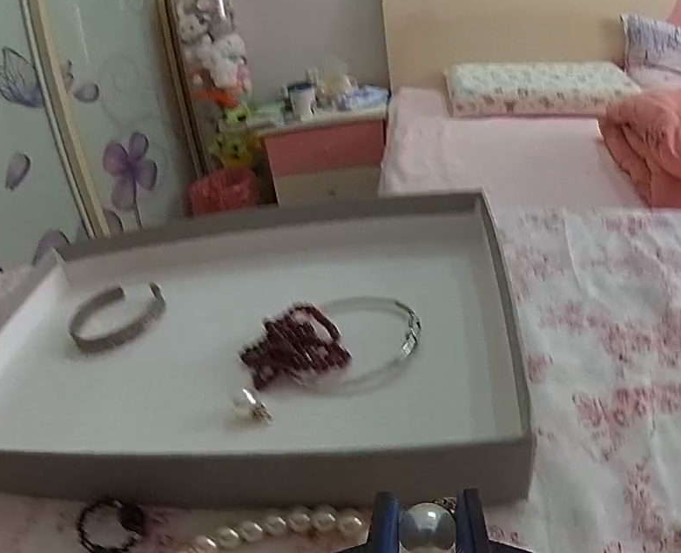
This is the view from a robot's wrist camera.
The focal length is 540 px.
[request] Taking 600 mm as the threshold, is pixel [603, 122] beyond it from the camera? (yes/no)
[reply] yes
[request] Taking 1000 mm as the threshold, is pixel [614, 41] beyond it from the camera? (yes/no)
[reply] yes
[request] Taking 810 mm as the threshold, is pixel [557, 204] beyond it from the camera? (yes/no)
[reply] yes
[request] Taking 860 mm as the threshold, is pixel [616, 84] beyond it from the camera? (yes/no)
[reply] yes
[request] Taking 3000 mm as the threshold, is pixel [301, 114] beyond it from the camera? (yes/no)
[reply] no
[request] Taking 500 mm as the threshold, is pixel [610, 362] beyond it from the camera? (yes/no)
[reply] no
